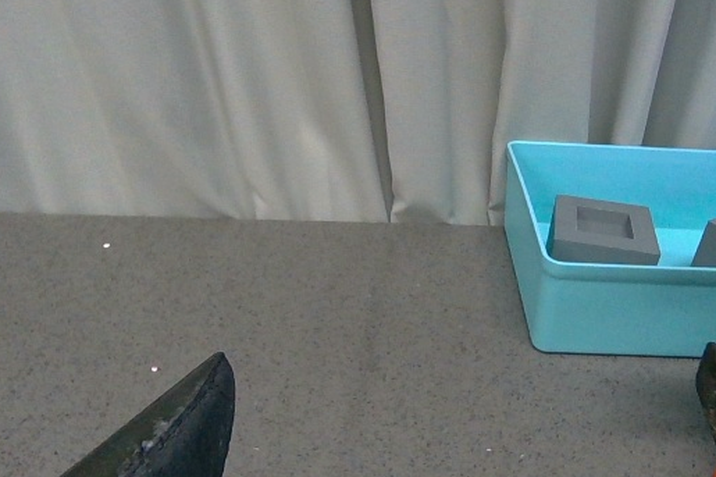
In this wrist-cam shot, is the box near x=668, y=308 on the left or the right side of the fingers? Right.
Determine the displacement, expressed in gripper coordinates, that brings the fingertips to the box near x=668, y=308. Right 0.204 metres, then down 0.189 metres, then forward 0.294 metres.
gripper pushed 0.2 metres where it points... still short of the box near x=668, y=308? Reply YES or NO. YES.
